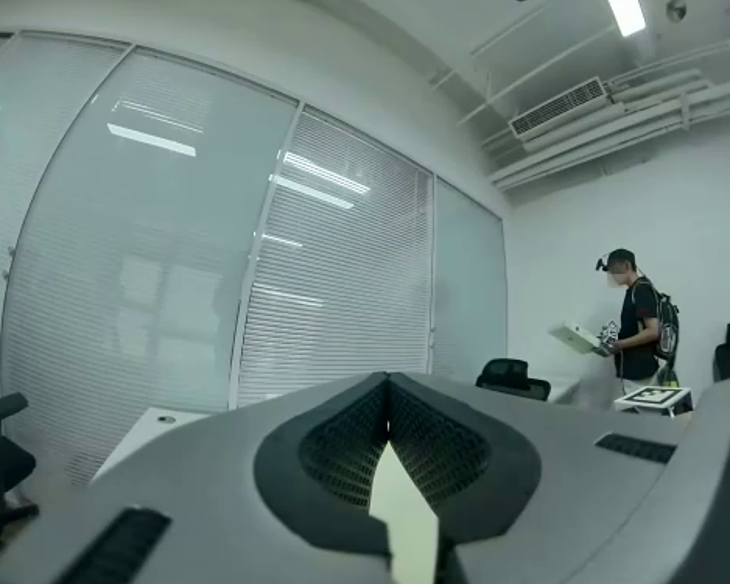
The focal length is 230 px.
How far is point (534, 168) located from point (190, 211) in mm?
2543

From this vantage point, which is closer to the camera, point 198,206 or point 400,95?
point 198,206

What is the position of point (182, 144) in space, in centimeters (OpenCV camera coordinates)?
(-79.6, -60.1, 75.1)

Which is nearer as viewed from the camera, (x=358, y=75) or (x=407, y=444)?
(x=407, y=444)

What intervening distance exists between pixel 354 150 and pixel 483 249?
130.6 centimetres

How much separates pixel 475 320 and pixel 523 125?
167.1cm

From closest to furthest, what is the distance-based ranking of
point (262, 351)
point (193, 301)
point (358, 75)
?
1. point (193, 301)
2. point (262, 351)
3. point (358, 75)

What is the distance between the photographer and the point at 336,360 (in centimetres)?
110.3

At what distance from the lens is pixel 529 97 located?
4.842 ft

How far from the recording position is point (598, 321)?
136.8 cm

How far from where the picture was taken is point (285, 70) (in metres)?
0.977

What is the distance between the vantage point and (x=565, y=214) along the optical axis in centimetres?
164.4

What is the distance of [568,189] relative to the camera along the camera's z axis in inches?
64.09

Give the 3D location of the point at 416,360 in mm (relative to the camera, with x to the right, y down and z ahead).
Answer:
(297, 408, 1350)

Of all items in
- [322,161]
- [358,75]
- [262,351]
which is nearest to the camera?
[262,351]

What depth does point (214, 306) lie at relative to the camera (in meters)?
0.847

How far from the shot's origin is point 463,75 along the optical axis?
4.526 feet

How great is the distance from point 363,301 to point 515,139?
7.492ft

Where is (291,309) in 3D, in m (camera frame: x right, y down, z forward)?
(-0.319, 0.078, 1.013)

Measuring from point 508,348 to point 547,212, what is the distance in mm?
1347

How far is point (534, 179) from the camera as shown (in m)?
1.898

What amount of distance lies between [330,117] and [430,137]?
857 millimetres
